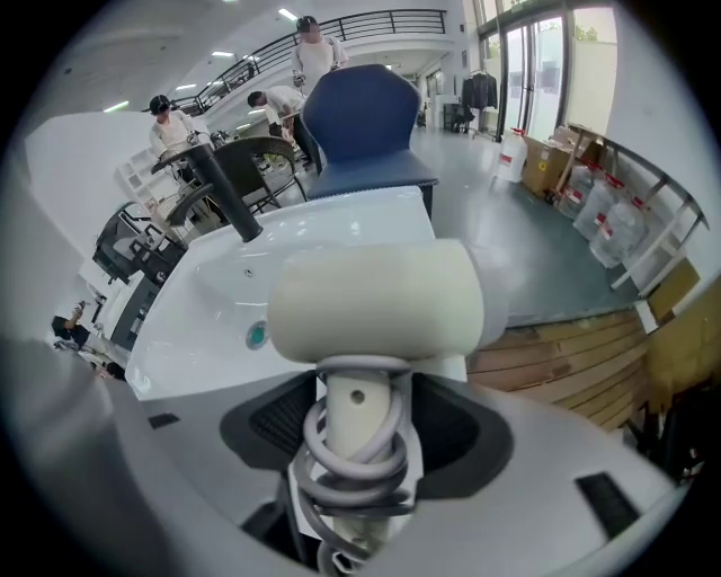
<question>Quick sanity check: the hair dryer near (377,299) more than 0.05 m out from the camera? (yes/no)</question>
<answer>yes</answer>
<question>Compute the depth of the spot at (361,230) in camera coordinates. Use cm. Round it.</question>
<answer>23 cm</answer>
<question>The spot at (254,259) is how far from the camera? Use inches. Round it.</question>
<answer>10 in</answer>
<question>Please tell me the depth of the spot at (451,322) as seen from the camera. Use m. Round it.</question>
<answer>0.07 m</answer>
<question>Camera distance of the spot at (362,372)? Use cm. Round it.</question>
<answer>7 cm</answer>
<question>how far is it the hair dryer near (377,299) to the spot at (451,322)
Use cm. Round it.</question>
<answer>3 cm</answer>
